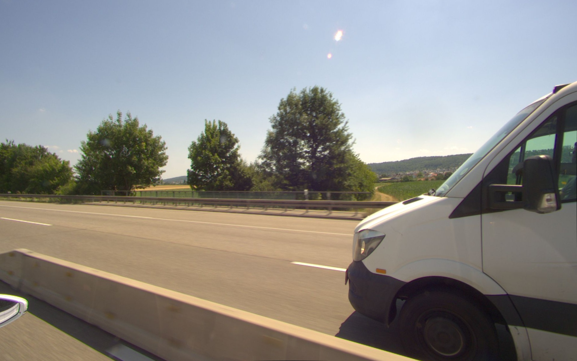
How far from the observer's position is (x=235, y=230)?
10.6m

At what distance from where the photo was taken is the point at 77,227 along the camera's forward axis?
11.4 m

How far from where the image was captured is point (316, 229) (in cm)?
1063

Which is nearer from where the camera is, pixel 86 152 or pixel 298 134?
pixel 298 134

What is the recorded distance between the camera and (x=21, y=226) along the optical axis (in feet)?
38.1

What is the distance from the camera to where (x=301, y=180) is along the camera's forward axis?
32569 mm

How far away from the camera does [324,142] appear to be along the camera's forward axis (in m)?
26.5

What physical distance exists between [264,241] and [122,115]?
1156 inches

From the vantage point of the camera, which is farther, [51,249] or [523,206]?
[51,249]

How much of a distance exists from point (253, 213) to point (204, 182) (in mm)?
19237

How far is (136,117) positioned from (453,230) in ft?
113

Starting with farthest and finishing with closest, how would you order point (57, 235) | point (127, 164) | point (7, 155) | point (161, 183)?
1. point (7, 155)
2. point (161, 183)
3. point (127, 164)
4. point (57, 235)

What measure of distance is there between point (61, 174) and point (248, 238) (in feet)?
142

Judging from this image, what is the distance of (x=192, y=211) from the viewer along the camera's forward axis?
61.9 feet

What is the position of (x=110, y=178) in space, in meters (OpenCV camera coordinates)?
(-19.34, -0.77, 31.92)

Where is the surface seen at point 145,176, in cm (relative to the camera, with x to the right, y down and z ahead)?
(-1574, -100, 3251)

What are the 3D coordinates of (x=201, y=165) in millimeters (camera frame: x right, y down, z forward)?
(-9396, -2155, 31577)

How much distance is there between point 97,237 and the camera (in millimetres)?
8997

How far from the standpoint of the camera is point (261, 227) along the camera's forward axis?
11.2 metres

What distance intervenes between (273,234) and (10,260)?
633 centimetres

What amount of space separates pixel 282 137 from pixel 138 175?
16531 millimetres

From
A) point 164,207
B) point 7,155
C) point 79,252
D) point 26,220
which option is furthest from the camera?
point 7,155

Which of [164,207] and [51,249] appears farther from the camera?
[164,207]
